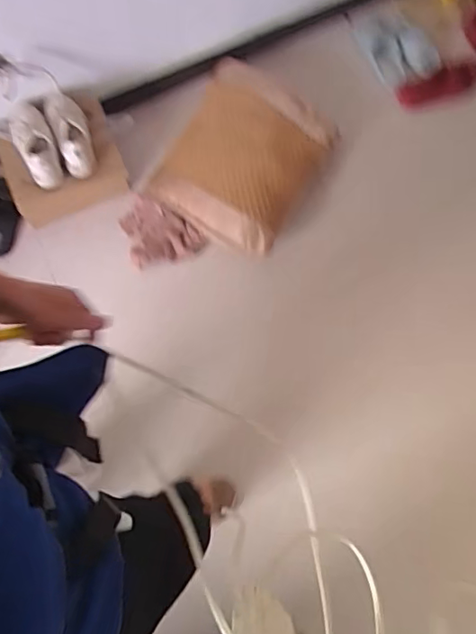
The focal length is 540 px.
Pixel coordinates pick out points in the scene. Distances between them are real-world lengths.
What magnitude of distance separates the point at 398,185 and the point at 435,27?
543 mm

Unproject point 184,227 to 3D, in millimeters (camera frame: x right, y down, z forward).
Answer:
(-162, -269, 1602)

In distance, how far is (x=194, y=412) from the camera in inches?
57.25

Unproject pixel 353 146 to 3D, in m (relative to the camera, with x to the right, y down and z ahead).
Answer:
(0.392, -0.581, 1.818)

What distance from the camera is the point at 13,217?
161.1 cm

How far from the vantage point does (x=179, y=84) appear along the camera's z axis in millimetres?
1740

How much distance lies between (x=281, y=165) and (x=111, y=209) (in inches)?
21.32

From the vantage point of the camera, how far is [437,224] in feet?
4.692

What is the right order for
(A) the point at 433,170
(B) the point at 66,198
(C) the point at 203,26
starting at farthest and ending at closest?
(A) the point at 433,170 > (B) the point at 66,198 > (C) the point at 203,26

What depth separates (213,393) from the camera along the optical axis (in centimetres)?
147.7

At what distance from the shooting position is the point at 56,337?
2.036 ft

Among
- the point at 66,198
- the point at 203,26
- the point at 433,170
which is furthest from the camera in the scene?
the point at 433,170

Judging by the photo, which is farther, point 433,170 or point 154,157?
point 433,170

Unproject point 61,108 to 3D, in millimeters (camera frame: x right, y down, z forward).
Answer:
(-503, -594, 1508)

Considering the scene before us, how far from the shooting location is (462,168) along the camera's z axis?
1.798 meters

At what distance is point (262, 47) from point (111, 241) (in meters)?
0.918

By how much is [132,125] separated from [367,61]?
839 mm

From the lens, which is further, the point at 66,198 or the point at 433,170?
the point at 433,170

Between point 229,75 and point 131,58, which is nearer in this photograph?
point 131,58

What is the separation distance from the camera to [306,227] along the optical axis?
4.937 feet

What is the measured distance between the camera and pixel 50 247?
64.56 inches

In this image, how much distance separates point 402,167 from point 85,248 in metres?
1.096

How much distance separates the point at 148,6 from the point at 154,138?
0.388m
